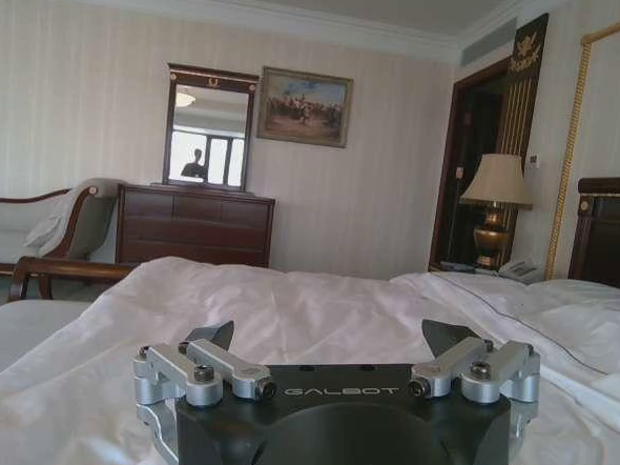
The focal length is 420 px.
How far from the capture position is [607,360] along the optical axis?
892mm

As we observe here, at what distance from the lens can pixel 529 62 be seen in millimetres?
2728

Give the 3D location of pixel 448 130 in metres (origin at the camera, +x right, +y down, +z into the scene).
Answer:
(1.253, -0.922, 3.766)

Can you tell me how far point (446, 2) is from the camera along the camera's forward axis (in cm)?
312.0

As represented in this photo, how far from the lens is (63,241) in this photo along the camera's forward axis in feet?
8.947

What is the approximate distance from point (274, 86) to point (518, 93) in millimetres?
1888

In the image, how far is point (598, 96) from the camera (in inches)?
85.89

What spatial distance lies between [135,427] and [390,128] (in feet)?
11.611

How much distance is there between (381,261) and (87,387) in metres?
3.396

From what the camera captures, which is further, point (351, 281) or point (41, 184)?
point (41, 184)

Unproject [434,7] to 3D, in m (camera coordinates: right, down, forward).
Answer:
(0.967, -1.745, 3.210)

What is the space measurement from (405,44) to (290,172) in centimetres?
153.1

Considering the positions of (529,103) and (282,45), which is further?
(282,45)

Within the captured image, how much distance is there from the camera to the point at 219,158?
3506 mm

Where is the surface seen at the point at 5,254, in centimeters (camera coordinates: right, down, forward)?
(-201.1, 14.3, 269.7)

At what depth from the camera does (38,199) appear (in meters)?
3.245

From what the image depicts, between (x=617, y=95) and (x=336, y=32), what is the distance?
225.3 cm

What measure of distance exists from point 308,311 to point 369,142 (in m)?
2.798

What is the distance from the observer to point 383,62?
3676mm

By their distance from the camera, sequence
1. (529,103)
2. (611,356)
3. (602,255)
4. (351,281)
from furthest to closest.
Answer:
(529,103)
(602,255)
(351,281)
(611,356)

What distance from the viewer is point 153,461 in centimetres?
49.3

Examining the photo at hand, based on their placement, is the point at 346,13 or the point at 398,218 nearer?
the point at 346,13

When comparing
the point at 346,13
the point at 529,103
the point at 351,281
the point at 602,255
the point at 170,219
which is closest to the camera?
the point at 351,281
